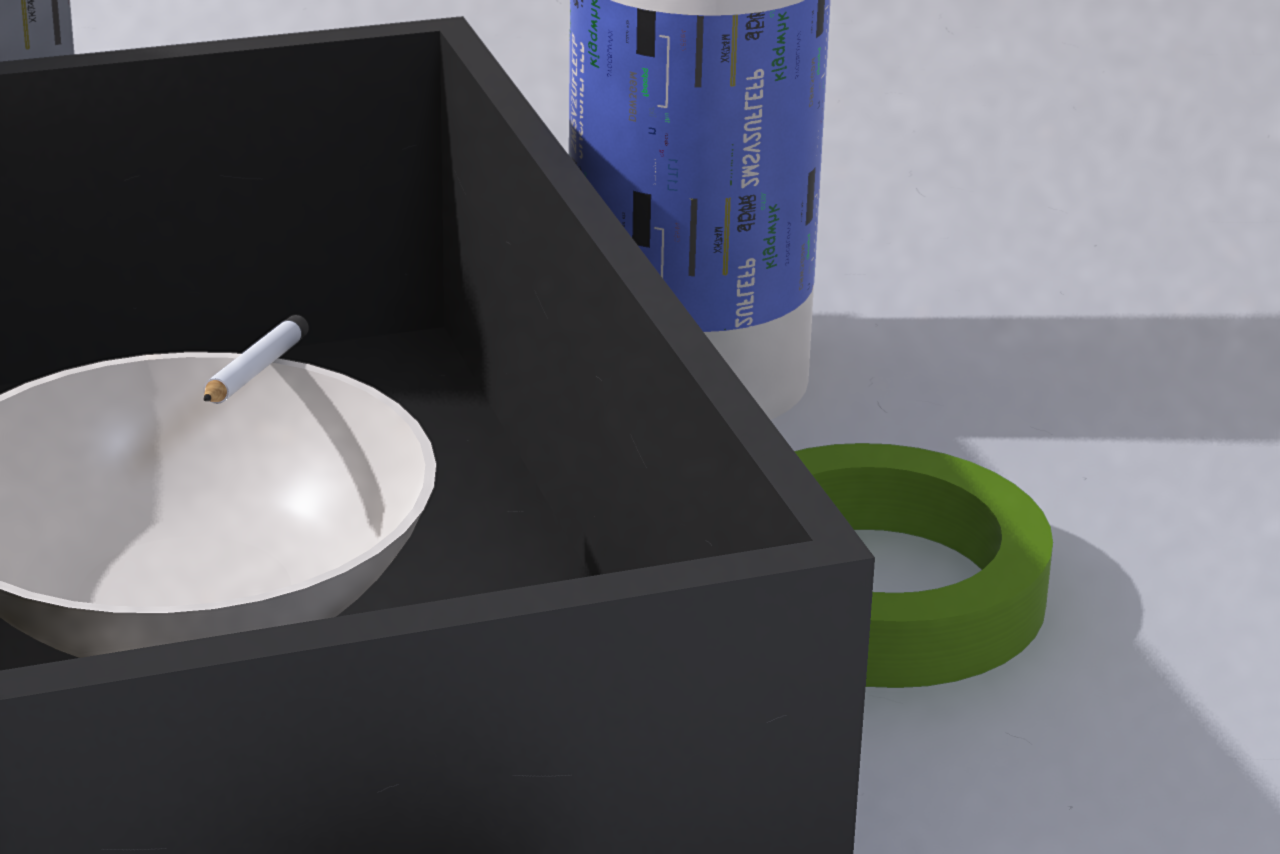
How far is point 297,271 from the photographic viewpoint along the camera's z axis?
1006 millimetres

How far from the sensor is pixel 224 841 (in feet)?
2.156

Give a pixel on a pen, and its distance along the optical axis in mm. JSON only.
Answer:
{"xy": [255, 360], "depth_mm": 806}

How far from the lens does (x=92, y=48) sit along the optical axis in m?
1.279

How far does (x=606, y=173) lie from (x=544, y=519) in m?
0.120

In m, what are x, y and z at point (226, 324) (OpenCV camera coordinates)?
(-0.149, -0.037, 1.007)

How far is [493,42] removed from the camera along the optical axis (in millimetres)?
1296

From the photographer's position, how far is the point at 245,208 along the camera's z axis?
0.988 meters

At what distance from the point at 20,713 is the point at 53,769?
0.018 meters

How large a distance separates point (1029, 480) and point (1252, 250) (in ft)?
0.714

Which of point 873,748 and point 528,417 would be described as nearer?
point 873,748

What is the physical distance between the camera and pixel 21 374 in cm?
99.1

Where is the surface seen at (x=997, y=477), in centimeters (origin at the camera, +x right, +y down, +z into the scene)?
(11.6, 1.6, 90.6)

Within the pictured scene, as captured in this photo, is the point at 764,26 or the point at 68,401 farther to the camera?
the point at 764,26

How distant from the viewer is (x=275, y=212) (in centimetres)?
99.3

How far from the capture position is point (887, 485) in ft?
2.996

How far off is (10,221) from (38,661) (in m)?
0.191
